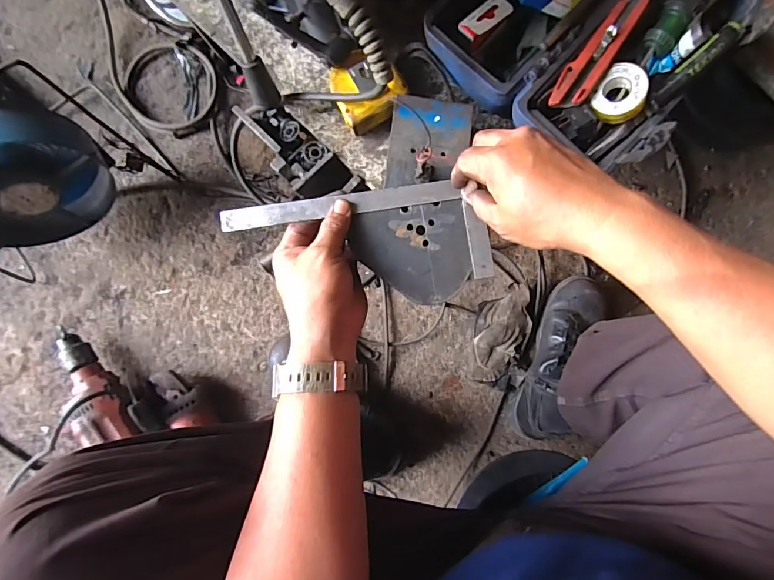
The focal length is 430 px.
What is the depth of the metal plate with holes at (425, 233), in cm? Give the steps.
Edge pixels: (413, 96), (414, 303)
Physical size ~ 20.1 cm
Apparent size = sqrt((414 - 413)**2 + (303 - 96)**2) = 207 px
Distance = focal length * physical size / apparent size = 430 * 20.1 / 207 = 41.8 cm
